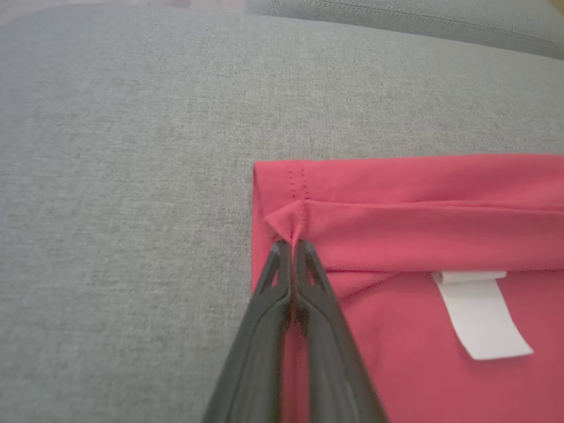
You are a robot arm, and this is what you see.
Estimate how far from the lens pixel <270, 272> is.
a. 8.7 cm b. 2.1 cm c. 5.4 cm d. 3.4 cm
a
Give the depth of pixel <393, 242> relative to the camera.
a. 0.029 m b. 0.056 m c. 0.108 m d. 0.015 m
c
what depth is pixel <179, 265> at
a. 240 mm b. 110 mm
b
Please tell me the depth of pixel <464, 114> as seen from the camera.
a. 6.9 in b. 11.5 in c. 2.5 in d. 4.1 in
a
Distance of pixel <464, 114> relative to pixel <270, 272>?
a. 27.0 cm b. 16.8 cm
b
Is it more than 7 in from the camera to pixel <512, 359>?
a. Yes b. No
b
